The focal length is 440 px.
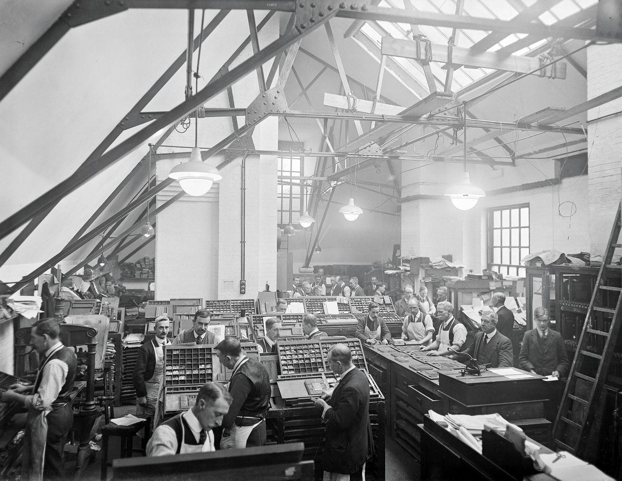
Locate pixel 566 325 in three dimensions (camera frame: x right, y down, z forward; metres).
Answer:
(3.87, 1.28, 6.66)

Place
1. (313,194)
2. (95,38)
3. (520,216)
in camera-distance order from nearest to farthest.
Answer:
(95,38), (520,216), (313,194)

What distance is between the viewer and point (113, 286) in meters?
14.0

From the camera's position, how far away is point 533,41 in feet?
17.2

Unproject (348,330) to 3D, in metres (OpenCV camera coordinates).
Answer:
(0.74, 1.79, 8.72)

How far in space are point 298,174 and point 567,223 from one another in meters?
12.0

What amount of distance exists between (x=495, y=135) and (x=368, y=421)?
760 centimetres

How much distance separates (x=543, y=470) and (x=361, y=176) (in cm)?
1795

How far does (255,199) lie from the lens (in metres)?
11.4

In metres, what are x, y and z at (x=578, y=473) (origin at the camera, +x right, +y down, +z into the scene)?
(1.59, 1.39, 2.62)

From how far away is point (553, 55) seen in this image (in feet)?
18.9

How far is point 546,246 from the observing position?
11.4 m

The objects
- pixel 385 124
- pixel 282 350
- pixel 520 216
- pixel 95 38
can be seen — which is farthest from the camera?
pixel 520 216

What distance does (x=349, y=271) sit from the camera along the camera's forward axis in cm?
2069

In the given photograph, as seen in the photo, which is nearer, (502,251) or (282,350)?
(282,350)

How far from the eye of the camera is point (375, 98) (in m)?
7.77

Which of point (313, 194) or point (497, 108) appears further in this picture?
point (313, 194)

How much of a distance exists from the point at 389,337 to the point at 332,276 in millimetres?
11367

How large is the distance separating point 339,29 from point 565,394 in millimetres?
11341

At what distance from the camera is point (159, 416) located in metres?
4.44

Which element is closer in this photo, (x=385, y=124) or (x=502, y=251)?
(x=385, y=124)

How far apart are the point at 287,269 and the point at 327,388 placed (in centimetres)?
895

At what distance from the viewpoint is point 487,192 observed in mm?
13898
